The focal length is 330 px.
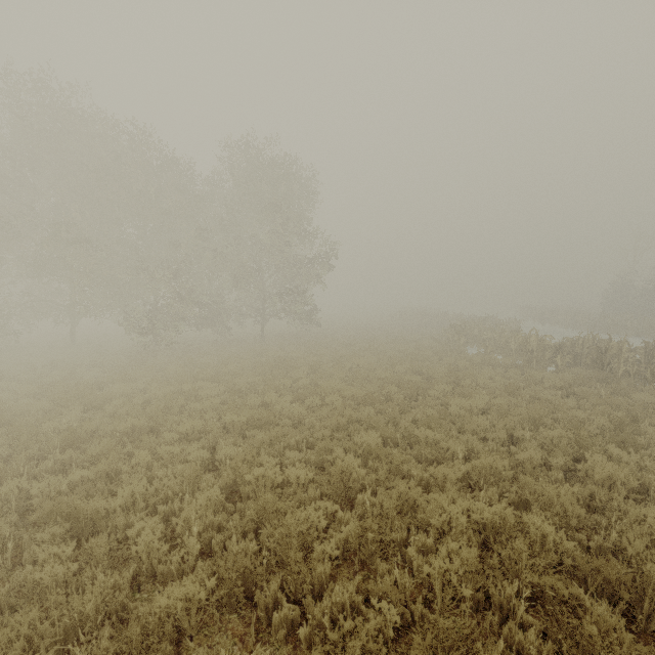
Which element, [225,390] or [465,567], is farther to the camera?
[225,390]

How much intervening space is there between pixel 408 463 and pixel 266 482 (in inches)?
125

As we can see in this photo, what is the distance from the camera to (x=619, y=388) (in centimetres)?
1130

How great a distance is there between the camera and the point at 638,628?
3.61m

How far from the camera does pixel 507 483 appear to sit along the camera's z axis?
601cm

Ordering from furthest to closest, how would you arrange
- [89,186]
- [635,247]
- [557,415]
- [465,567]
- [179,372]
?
[635,247], [89,186], [179,372], [557,415], [465,567]

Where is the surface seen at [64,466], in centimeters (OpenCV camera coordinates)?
(-608, 321, 759)

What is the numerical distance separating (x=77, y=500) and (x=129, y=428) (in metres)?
3.48

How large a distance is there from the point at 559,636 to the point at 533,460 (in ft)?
13.3

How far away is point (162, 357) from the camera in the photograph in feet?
61.4

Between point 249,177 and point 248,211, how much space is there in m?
3.46

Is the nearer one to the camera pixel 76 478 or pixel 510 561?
pixel 510 561

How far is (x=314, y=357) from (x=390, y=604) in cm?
1416

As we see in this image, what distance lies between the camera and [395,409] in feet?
30.7

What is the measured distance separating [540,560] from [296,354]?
15478 mm

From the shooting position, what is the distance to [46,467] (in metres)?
6.93

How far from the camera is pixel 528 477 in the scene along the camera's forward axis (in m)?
5.74

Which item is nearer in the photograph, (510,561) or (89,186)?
(510,561)

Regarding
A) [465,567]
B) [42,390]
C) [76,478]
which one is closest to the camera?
[465,567]

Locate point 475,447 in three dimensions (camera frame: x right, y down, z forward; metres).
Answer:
(3.41, 2.78, 7.56)

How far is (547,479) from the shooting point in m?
6.06

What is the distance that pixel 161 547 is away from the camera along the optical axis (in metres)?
4.60

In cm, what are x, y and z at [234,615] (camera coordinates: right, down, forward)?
(-112, 350, 397)
